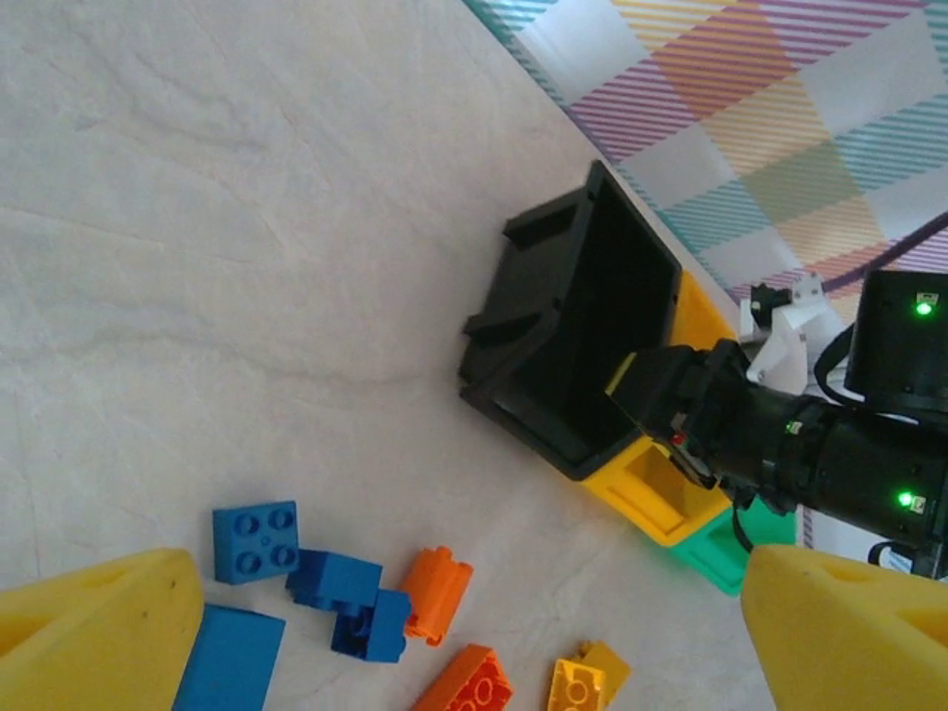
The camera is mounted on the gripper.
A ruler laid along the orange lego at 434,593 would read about 4.8 cm.
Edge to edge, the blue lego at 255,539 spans 3.5 cm.
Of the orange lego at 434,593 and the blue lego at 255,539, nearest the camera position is the blue lego.
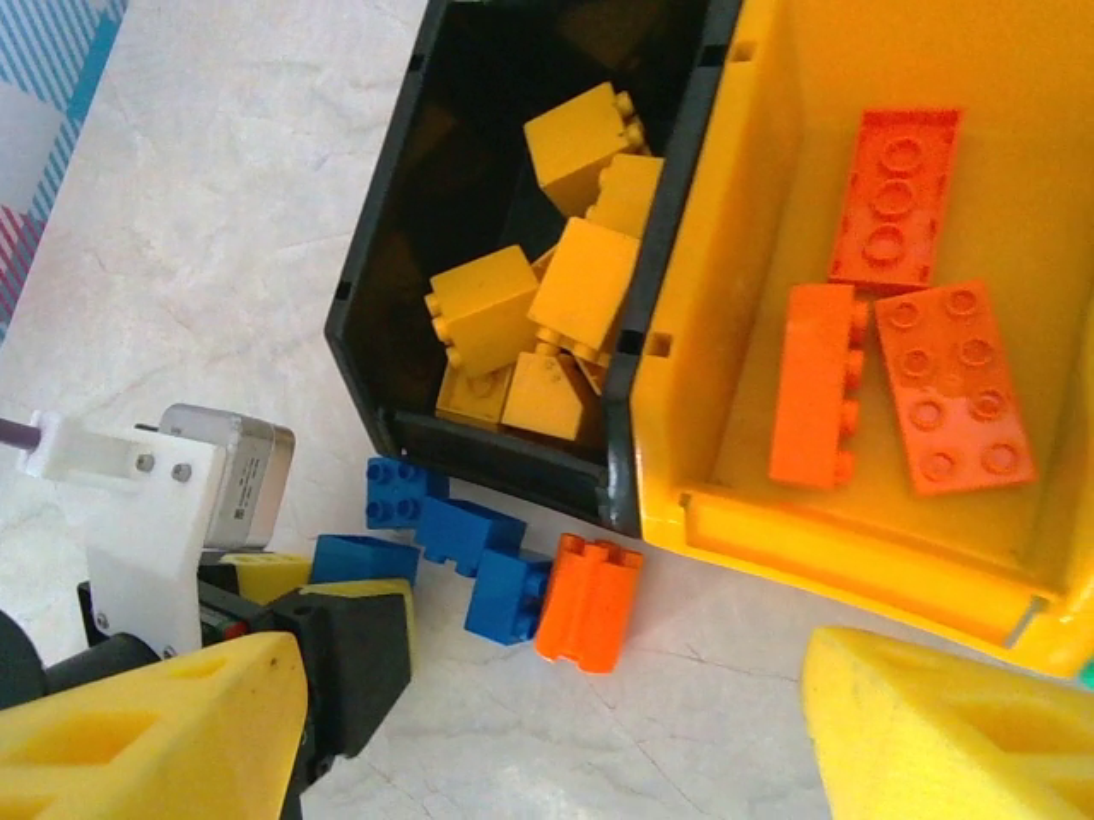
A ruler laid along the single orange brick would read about 4.5 cm.
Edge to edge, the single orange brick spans 3.1 cm.
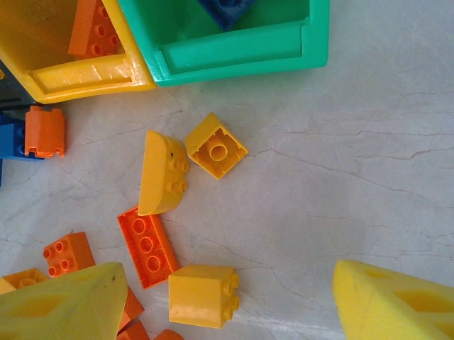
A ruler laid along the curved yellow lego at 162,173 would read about 5.8 cm.
